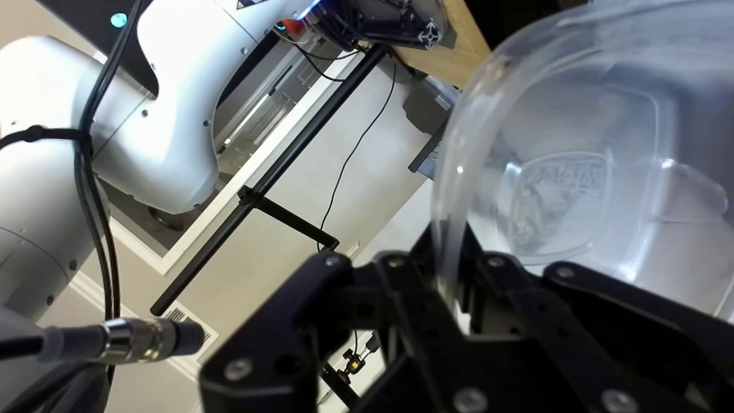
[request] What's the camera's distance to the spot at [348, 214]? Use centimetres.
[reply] 238.4 centimetres
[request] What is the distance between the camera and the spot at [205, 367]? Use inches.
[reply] 3.4 inches
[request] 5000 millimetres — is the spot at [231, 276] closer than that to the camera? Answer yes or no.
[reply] Yes
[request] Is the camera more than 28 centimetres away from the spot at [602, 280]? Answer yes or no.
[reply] No
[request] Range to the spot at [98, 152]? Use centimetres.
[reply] 52.1 centimetres
